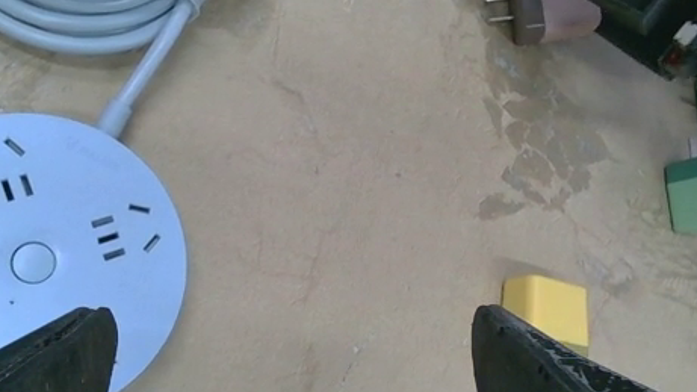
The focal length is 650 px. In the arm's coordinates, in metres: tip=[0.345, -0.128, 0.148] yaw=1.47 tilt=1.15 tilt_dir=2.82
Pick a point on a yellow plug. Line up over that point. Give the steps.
Yellow plug: pixel (543, 300)
Going straight down, the gripper lands at: (161, 352)
Error right in the picture ≈ 0.182 m
Error up in the picture ≈ 0.028 m
Picture right, in the arm's axes = (cos(yaw), sin(yaw)) = (cos(1.47), sin(1.47)) = (0.101, 0.995)
Picture up, in the arm's axes = (-sin(yaw), cos(yaw)) = (-0.995, 0.101)
Move = error right * picture right + error up * picture up = 0.182 * (0.101, 0.995) + 0.028 * (-0.995, 0.101) = (-0.009, 0.184) m
New position = tip + move = (0.345, -0.128) + (-0.009, 0.184) = (0.336, 0.056) m
Distance to move = sqrt((-0.009)^2 + 0.184^2) = 0.184 m
Lined up already (within 0.02 m)? 0.184 >= 0.02, so no
